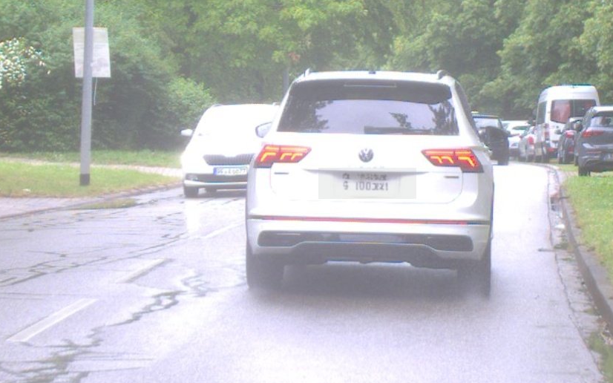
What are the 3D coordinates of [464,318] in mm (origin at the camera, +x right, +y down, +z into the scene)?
(1069, 857, 17362)

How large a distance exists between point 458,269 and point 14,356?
4.97 meters

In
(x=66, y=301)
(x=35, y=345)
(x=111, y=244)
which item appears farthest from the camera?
(x=111, y=244)

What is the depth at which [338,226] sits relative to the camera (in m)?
17.7

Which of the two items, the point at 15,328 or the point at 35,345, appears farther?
the point at 15,328

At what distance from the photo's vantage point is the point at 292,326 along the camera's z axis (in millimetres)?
15812

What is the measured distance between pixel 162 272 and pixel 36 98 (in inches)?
1492

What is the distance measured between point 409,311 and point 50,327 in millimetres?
2823

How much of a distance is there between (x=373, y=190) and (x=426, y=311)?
0.97m

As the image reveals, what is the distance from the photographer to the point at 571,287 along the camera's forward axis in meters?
19.7

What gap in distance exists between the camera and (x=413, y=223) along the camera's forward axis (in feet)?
57.7

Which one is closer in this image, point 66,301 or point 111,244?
point 66,301

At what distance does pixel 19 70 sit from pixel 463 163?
3991cm

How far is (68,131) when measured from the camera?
57.9 metres

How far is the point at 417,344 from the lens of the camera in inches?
589

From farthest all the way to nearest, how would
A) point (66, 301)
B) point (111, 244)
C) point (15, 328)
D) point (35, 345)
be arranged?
point (111, 244)
point (66, 301)
point (15, 328)
point (35, 345)

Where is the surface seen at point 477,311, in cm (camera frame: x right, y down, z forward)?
(116, 81, 1731)

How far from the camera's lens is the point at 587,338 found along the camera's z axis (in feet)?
51.6

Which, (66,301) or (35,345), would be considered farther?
(66,301)

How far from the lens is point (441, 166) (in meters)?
17.6

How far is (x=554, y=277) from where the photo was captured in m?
20.5

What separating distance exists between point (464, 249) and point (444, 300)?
1.23 ft

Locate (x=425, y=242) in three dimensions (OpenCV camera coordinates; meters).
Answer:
(0.82, 0.35, 17.54)
